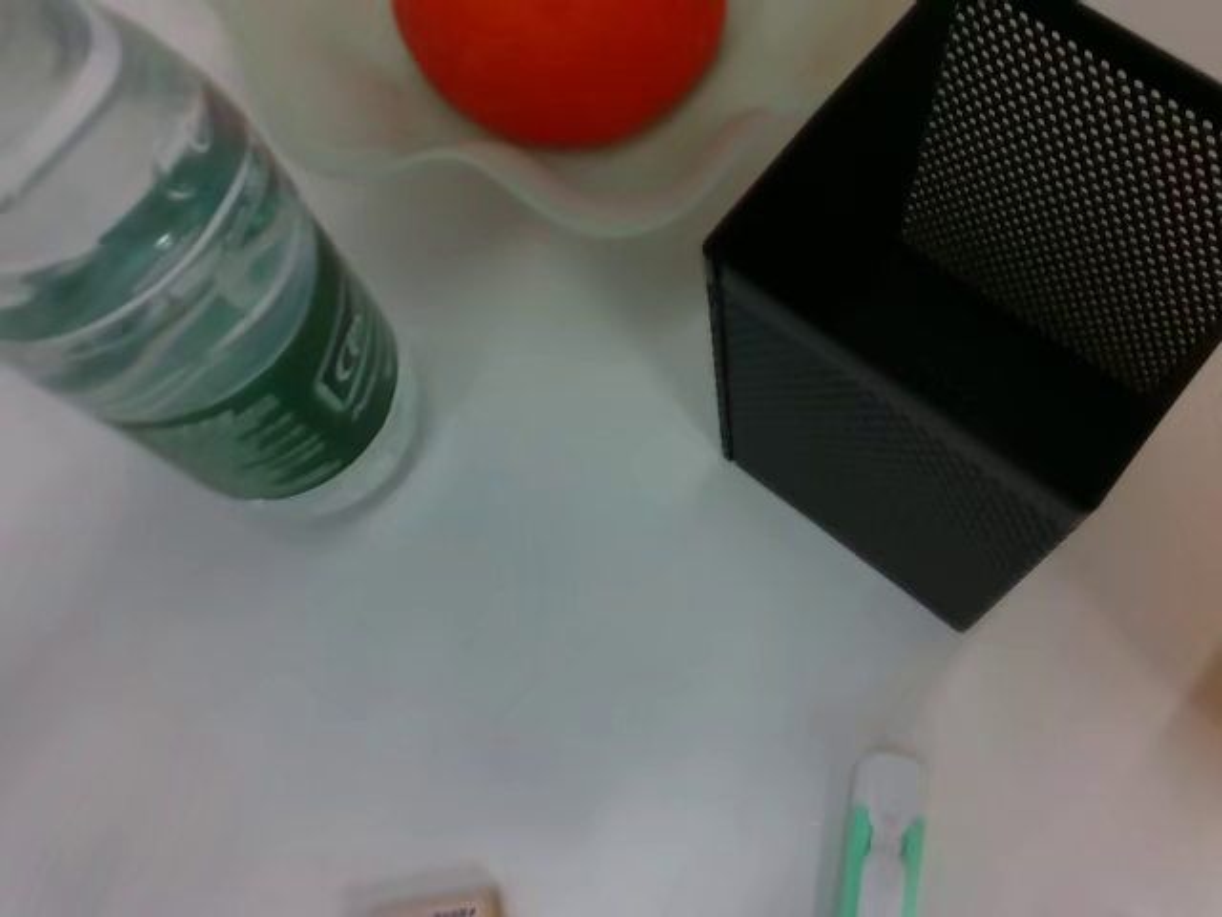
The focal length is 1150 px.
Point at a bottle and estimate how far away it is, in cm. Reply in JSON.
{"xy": [210, 344], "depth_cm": 20.5}
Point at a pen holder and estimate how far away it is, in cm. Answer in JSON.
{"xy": [955, 383], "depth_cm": 28.3}
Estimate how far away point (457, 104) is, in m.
0.305
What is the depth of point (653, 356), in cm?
30.0
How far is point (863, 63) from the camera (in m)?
0.194
